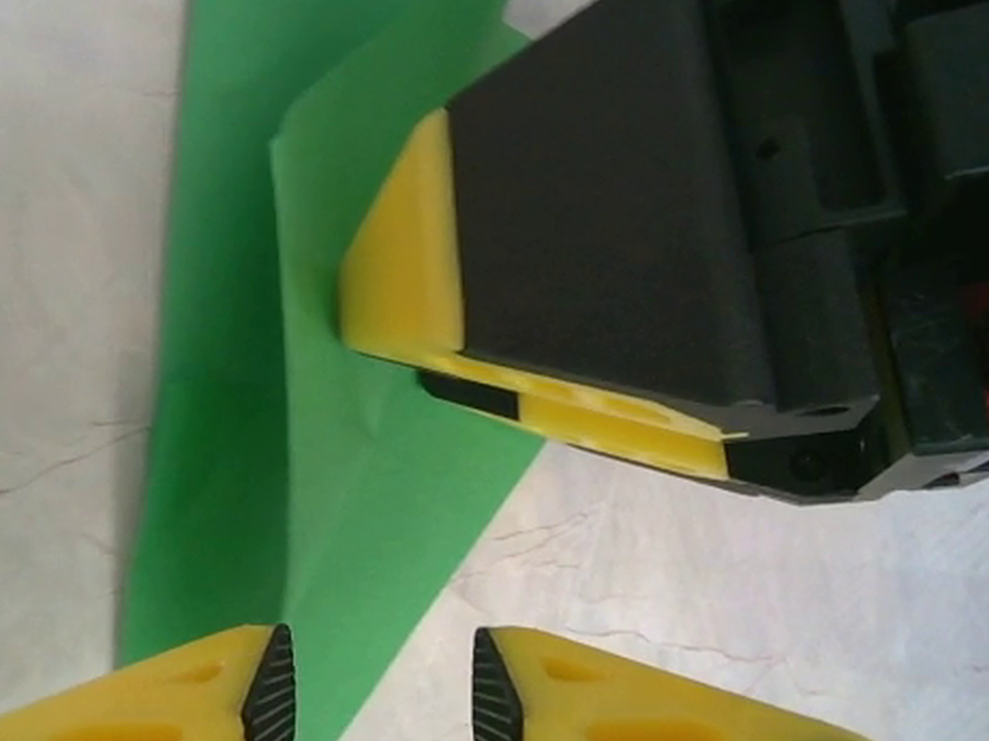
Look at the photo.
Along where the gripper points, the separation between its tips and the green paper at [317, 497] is 5.7 centimetres.
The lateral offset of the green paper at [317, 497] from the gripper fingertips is 1.1 centimetres left.
